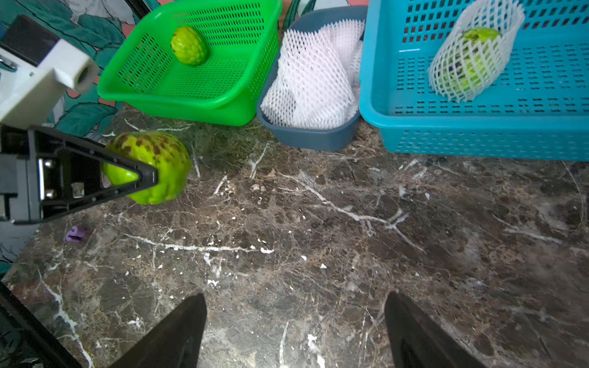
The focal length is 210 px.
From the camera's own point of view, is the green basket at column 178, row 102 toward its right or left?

left

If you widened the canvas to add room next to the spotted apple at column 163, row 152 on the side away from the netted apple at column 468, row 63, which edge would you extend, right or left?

left

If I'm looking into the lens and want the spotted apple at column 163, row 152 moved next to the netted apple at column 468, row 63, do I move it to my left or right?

left

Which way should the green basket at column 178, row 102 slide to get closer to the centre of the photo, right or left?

right

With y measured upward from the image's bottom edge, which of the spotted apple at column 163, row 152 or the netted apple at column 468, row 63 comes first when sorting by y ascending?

the spotted apple

